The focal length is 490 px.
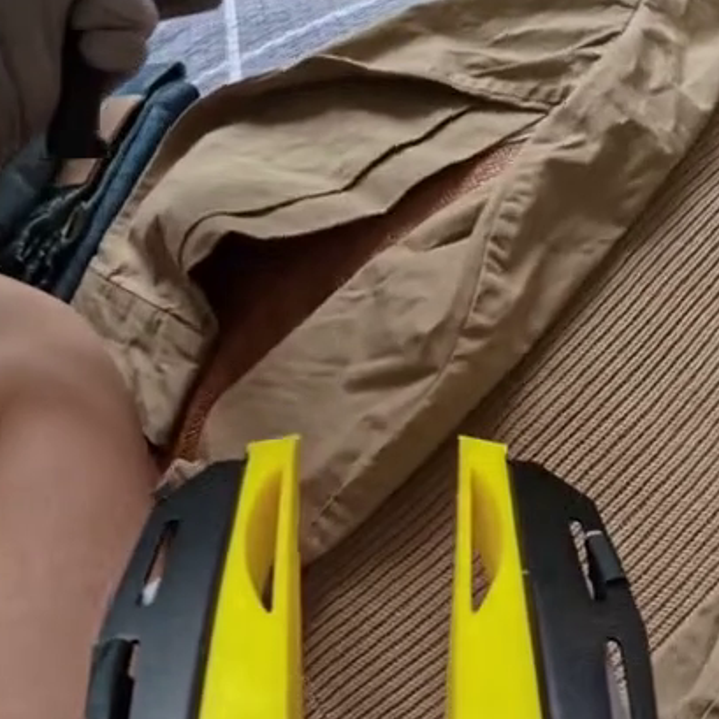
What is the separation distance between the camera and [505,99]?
36.7 centimetres

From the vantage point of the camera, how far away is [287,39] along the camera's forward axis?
622 millimetres

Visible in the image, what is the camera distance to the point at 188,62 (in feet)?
2.31

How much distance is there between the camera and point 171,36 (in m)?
0.78

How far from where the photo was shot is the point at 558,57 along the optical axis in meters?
0.36

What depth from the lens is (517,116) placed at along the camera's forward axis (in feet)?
1.19

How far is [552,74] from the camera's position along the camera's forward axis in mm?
367
